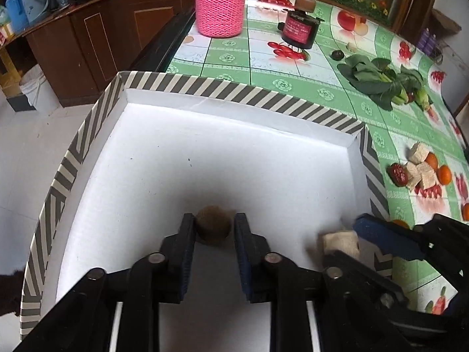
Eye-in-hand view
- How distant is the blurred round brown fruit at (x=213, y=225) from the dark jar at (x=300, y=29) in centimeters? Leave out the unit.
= 31.8
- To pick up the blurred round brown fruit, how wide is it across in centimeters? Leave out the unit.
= 2.1
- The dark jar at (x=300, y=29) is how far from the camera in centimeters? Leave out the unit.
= 24.9
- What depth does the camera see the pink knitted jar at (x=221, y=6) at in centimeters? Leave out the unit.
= 22.5
